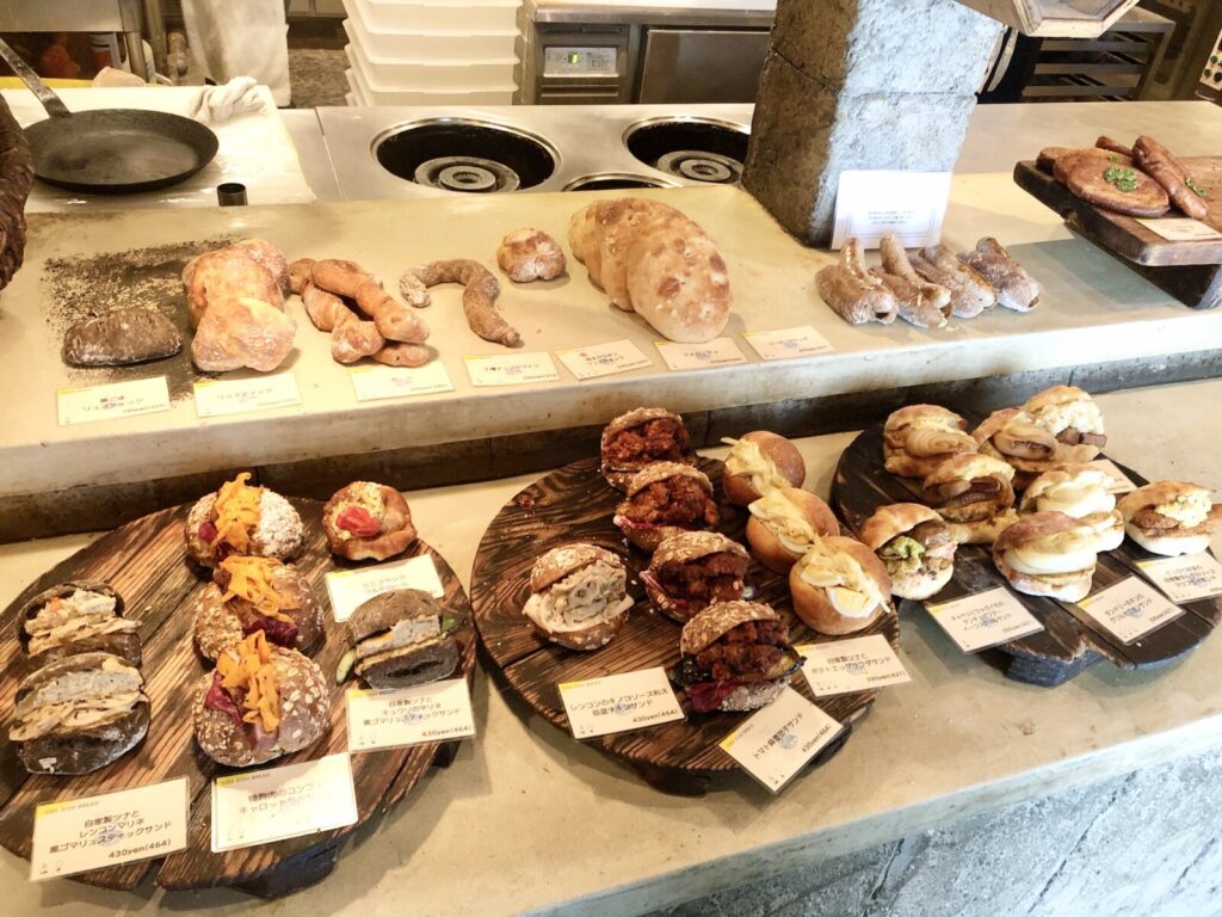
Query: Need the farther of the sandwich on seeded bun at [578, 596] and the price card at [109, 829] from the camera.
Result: The sandwich on seeded bun
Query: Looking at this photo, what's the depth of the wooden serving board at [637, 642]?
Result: About 87.0 centimetres
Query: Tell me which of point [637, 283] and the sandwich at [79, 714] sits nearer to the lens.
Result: The sandwich at [79, 714]
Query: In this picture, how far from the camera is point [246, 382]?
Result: About 94.3 centimetres
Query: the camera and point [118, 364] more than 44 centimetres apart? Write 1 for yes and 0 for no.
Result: 1
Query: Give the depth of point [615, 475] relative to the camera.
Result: About 97.4 centimetres
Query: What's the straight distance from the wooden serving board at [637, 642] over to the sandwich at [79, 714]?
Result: About 35.1 centimetres
